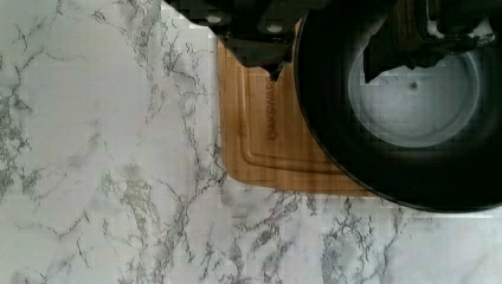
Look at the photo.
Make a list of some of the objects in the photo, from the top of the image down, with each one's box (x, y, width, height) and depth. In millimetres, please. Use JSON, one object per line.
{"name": "black frying pan", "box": [296, 0, 206, 212], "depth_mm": 244}
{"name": "wooden cutting board", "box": [218, 43, 154, 153], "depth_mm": 278}

